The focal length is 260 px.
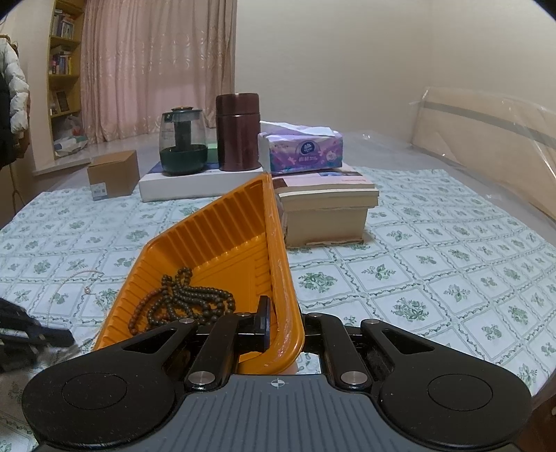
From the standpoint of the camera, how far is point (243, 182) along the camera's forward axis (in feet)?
1.99

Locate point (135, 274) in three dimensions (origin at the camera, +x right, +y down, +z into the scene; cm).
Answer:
(-16.1, 3.9, 26.3)

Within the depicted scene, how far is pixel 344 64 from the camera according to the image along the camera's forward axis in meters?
1.24

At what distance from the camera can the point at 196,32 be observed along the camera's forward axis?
1.53 m

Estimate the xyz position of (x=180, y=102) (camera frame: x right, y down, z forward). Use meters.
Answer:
(-0.798, -1.139, 1.821)

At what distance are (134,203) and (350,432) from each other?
669 millimetres

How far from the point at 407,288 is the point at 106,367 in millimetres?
365

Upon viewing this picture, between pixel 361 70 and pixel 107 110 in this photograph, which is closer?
pixel 361 70

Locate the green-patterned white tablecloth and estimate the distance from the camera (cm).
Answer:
(417,264), 37.9 cm

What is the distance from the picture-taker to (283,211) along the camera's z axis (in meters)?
0.39

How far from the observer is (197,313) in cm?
23.3

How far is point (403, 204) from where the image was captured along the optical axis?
0.59 metres

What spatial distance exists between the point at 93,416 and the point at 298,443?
4.4 cm

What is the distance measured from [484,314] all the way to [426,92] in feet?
5.59

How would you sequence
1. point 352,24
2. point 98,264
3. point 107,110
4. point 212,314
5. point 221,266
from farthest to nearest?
point 107,110, point 352,24, point 98,264, point 221,266, point 212,314

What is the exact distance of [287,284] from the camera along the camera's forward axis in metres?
0.12

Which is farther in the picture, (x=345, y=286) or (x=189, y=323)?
(x=345, y=286)

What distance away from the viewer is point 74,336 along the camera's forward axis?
9.19 inches
